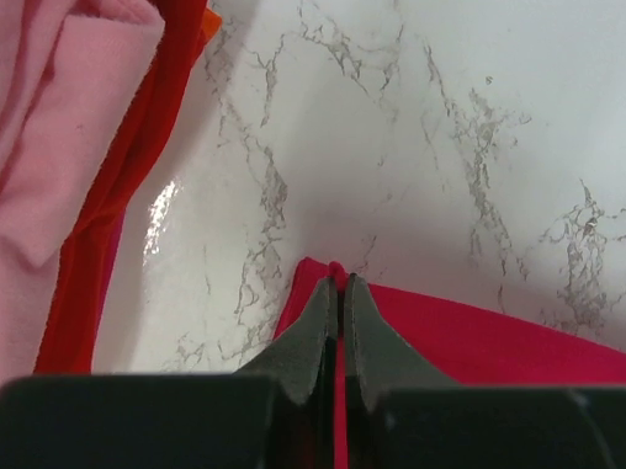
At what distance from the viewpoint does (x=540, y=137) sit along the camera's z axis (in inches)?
8.62

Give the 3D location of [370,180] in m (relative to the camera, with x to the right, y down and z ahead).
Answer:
(0.025, -0.024, 0.211)

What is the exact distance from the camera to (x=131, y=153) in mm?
148

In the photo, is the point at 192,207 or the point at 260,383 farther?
the point at 192,207

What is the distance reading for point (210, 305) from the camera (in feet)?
0.687

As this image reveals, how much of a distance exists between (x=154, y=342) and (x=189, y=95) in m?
0.104

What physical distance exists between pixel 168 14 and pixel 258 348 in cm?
13.9

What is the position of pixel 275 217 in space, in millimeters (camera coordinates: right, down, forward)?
(-16, -7, 208)

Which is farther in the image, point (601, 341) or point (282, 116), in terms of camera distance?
point (601, 341)

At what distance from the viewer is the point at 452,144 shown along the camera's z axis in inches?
8.42

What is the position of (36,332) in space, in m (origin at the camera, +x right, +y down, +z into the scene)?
(-0.071, 0.025, 0.129)

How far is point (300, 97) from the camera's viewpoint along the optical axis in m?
0.202

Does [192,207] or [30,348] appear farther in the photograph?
[192,207]

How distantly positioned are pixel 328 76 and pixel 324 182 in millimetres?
44

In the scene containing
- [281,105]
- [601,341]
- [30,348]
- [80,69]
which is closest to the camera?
[80,69]

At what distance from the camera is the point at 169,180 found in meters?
0.200

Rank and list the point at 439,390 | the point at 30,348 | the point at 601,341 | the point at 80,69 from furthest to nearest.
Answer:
the point at 601,341
the point at 30,348
the point at 80,69
the point at 439,390

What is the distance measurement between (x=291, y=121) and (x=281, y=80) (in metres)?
0.017

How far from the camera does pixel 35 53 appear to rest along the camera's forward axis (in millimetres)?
104

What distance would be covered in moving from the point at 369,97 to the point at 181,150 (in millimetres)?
81

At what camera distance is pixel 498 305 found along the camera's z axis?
22.9cm

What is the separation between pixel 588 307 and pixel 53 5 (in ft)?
0.823

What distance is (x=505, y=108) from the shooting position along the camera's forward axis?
0.215 m
